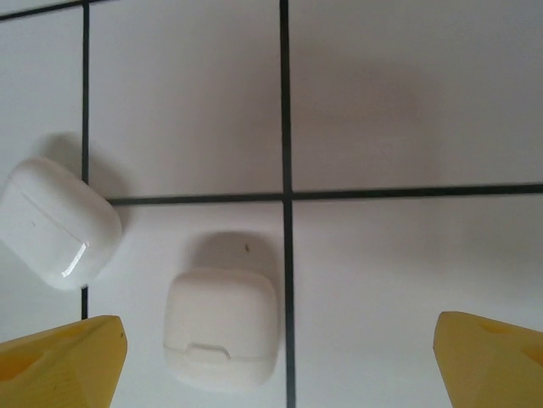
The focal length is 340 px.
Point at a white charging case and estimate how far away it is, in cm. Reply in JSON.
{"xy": [59, 225], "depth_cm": 14.2}
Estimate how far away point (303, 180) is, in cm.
13.6
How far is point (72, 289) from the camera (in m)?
0.16
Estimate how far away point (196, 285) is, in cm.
13.0
